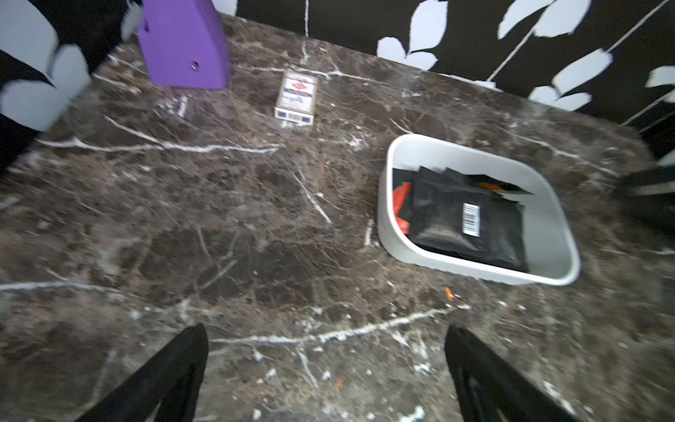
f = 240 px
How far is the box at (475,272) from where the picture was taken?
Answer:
From where the picture was taken, the box at (475,272) is about 0.274 metres away.
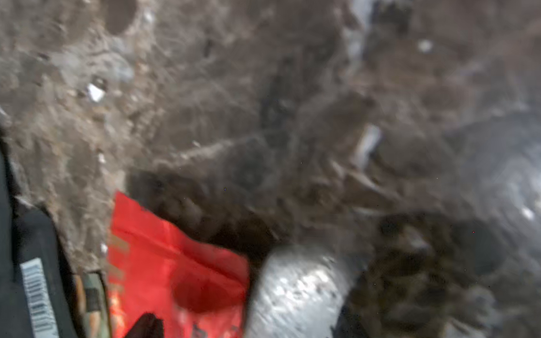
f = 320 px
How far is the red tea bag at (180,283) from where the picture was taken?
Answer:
From where the picture was taken, the red tea bag at (180,283) is about 0.105 metres away.
